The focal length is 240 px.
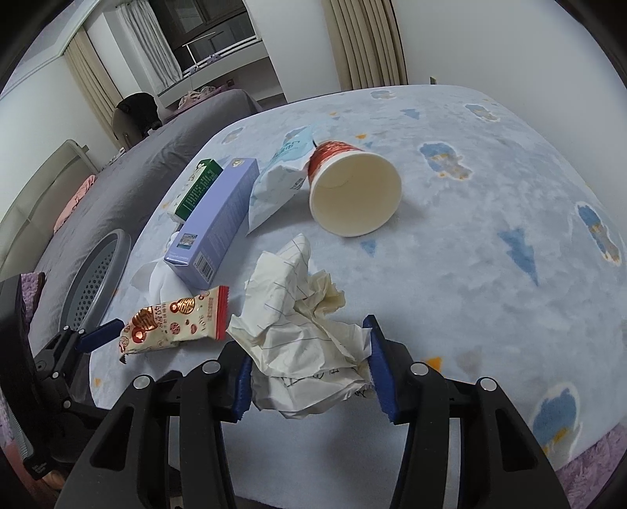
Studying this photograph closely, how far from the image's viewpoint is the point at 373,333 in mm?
102

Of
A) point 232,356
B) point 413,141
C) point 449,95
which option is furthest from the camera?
point 449,95

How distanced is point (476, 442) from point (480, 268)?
13.8 cm

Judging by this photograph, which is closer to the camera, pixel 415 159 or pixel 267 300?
pixel 267 300

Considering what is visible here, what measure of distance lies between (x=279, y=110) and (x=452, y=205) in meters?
0.489

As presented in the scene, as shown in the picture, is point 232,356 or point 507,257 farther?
point 507,257

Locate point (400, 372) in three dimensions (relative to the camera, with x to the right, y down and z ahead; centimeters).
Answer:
(3.0, 3.8, 7.6)

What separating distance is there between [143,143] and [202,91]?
1.283m

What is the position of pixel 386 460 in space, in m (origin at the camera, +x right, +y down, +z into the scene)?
(0.041, 0.110, 0.100)

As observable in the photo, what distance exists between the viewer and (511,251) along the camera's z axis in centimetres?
14.7

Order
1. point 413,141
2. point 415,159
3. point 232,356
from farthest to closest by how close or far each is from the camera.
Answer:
1. point 413,141
2. point 415,159
3. point 232,356

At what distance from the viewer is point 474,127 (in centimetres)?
26.1

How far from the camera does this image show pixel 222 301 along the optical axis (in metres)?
0.168

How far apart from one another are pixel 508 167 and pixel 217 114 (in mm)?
1075

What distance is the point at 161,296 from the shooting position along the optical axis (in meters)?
0.194

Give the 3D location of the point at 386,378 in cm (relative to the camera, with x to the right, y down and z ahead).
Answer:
(2.5, 4.0, 7.7)

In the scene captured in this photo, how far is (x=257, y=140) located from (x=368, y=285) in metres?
0.366

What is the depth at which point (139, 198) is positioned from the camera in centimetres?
55.4

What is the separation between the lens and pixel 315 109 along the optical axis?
42.1cm

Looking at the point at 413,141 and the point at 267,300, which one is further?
the point at 413,141

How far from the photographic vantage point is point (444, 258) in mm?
163

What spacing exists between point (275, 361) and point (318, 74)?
217.7 centimetres

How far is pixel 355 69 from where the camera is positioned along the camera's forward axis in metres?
1.356
